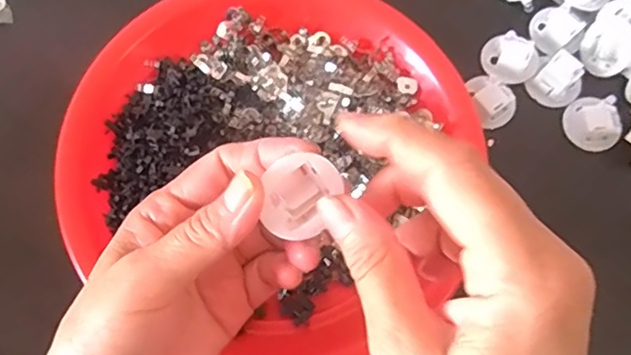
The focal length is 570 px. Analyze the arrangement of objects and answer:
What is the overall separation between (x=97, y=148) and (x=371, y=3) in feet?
0.594

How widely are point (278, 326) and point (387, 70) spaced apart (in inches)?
6.36

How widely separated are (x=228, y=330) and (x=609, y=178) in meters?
0.602

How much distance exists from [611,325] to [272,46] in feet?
1.777

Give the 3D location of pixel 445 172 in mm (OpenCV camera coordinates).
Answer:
(39, -1, 182)

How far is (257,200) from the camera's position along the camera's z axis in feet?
0.657

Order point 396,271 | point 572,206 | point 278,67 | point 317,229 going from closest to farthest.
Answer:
point 396,271
point 317,229
point 278,67
point 572,206

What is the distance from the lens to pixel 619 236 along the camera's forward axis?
69.4cm

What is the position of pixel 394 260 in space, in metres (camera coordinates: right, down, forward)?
(0.026, 0.028, 0.196)

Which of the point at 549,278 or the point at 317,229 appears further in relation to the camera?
the point at 317,229

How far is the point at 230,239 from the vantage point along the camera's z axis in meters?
0.202

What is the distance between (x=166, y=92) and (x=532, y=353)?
9.66 inches

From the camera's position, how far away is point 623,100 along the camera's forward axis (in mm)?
361

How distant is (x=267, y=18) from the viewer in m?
0.352

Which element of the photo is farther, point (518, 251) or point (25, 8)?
point (25, 8)

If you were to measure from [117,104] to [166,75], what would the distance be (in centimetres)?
3.4

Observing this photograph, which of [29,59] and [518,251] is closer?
[518,251]

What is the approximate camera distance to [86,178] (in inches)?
12.25

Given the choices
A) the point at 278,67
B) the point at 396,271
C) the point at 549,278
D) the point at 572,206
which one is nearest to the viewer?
the point at 549,278

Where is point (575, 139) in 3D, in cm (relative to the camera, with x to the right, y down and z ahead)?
(15.1, -2.1, 35.8)

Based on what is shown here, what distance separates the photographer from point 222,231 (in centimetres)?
20.1

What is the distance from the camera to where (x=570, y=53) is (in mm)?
375

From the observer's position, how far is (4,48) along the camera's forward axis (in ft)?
1.142
